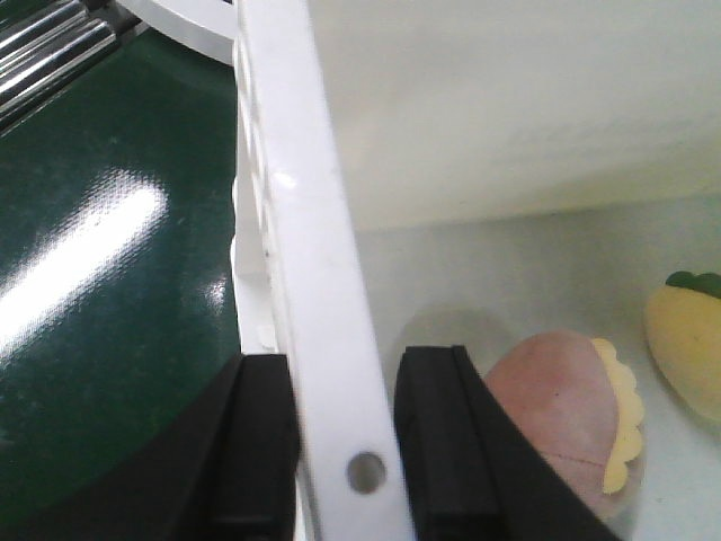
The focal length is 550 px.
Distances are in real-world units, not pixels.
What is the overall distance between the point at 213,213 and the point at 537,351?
0.754ft

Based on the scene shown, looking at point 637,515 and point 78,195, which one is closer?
point 637,515

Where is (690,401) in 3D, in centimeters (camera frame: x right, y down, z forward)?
(19.1, 8.7, 31.4)

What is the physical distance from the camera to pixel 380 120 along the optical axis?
21.3 cm

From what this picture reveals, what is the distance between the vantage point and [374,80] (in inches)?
7.42

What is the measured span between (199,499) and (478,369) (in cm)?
27.9

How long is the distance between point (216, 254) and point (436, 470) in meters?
0.317

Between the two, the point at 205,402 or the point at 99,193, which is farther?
the point at 99,193

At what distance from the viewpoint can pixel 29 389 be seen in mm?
318

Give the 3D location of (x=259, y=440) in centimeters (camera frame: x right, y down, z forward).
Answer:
(-1.3, 3.0, 8.5)

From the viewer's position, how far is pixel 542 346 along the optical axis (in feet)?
0.934

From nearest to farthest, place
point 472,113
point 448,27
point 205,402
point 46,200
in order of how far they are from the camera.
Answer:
point 205,402 < point 448,27 < point 472,113 < point 46,200

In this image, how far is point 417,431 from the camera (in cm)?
8.3

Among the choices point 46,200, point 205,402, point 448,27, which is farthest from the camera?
point 46,200

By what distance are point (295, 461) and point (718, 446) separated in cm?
34.3

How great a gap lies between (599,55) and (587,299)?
210mm

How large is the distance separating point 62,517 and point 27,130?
400 mm

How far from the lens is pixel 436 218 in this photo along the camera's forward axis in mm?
353

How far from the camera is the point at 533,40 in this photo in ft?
0.622

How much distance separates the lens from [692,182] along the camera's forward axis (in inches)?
14.83

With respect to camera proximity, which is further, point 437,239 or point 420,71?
point 437,239

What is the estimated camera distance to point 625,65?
0.214m

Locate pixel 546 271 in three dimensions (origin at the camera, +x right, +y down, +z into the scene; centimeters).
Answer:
(13.3, 1.7, 37.3)
